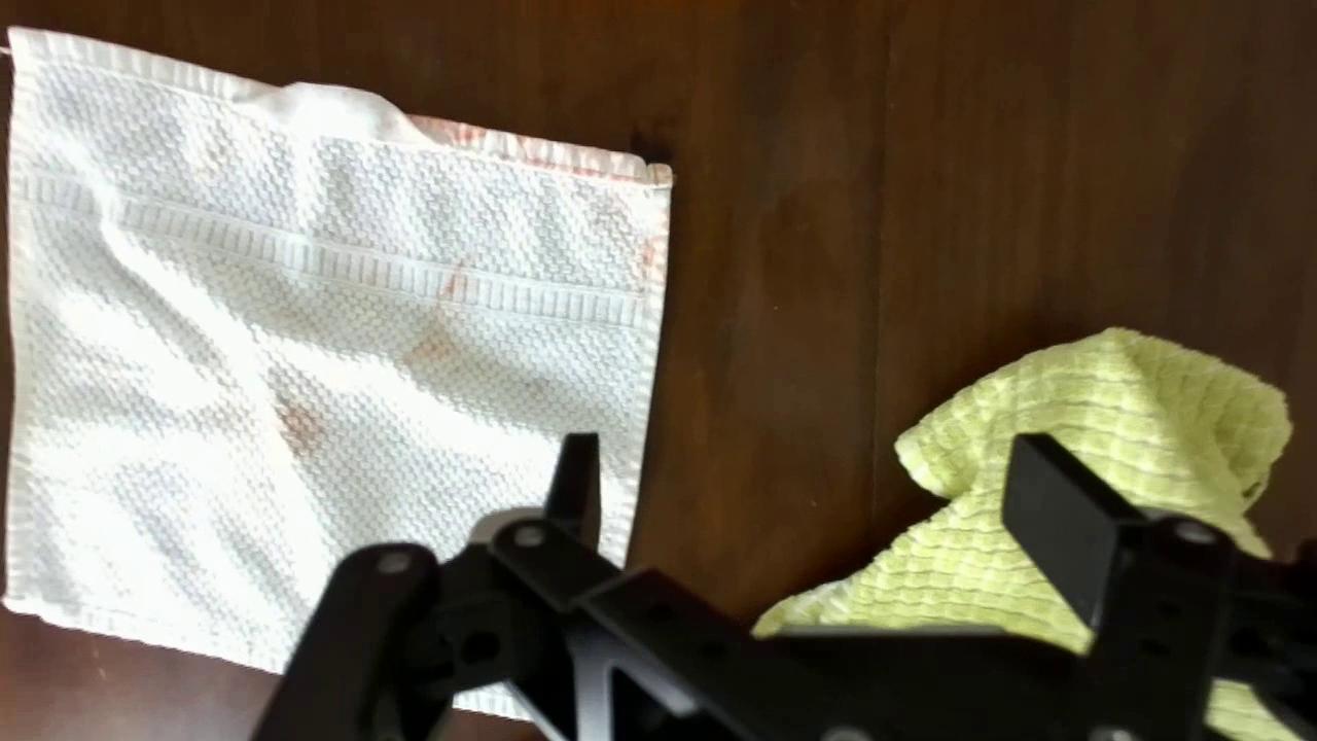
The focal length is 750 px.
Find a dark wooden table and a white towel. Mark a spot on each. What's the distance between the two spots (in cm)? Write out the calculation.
Dark wooden table: pixel (761, 268), depth ≈ 32.6 cm
White towel: pixel (340, 340), depth ≈ 33.6 cm
Gap in the image plane ≈ 18.9 cm
Depth gap = 33.6 − 32.6 = 1.0 cm
Straight-line distance = √(gap in the image plane² + depth gap²) = √(18.9² + 1.0²) = 18.9 cm
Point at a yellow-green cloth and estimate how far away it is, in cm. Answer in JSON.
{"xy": [972, 561], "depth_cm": 28.2}
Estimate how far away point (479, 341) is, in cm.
33.8
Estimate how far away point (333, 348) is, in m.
0.336
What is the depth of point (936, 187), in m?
0.316
